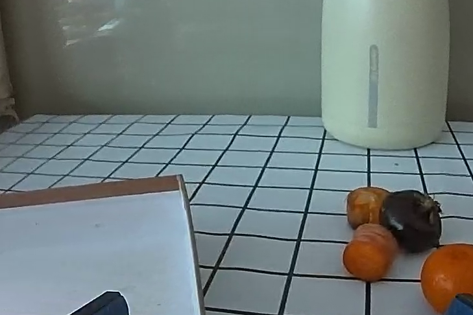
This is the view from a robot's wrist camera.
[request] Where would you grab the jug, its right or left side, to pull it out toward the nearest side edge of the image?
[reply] right
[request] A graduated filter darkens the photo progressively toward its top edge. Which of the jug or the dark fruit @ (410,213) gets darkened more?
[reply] the jug
